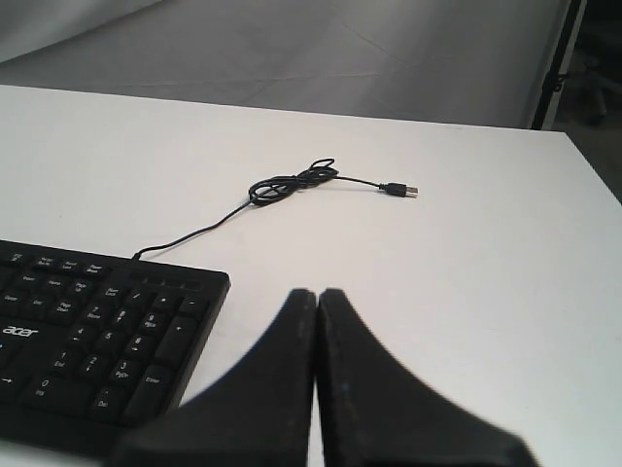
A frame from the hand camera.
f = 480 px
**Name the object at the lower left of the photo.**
A black Acer keyboard

**what is distance of the keyboard seen at (92, 336) to the camera**
Somewhere near 28.0 cm.

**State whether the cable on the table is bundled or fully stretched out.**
The cable is mostly coiled in a bundle, with both ends extending out.

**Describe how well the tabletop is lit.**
The tabletop is brightly and fairly evenly lit.

